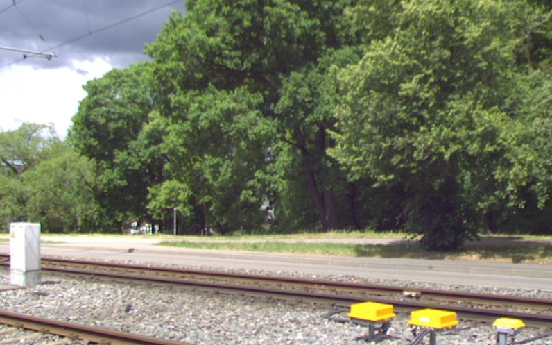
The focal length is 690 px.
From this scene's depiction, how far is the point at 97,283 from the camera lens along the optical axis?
555 inches

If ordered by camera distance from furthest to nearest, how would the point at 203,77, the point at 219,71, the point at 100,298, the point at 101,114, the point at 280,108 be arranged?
the point at 101,114 → the point at 219,71 → the point at 203,77 → the point at 280,108 → the point at 100,298

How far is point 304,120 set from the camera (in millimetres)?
29143

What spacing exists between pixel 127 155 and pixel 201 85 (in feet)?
112

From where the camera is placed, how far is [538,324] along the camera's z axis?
7.60 meters

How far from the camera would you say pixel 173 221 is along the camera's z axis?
71730 millimetres

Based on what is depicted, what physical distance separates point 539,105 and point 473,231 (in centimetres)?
485

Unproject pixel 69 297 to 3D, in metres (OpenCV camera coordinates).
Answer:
(-3.45, 2.03, 11.58)

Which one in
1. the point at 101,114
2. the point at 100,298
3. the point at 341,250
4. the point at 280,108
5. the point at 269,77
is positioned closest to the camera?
the point at 100,298

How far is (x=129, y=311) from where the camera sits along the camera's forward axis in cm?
974

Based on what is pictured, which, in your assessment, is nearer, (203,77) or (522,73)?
(522,73)

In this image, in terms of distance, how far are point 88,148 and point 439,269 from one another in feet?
174

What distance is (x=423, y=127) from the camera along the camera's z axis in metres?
16.8

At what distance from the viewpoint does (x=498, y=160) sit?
56.8ft

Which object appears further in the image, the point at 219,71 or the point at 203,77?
the point at 219,71

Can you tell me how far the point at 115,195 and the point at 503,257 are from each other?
51.9 m

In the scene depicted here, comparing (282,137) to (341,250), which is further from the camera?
(282,137)

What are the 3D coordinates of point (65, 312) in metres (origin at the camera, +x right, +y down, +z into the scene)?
(-3.05, 1.97, 10.02)

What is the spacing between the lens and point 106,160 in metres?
65.5

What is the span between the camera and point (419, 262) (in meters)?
17.7

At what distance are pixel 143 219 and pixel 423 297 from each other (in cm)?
6932

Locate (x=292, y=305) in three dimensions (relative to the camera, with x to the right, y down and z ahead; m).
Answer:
(0.25, 1.90, 10.12)

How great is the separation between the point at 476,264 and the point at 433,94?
4066 millimetres
